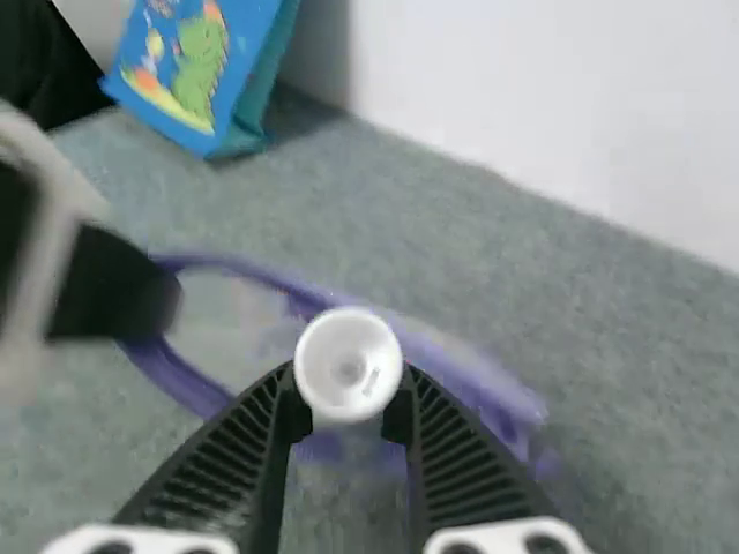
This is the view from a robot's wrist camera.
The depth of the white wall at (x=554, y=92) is 0.40 m.
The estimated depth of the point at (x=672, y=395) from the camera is 0.31 m.
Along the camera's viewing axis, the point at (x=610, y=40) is 0.36 m out.
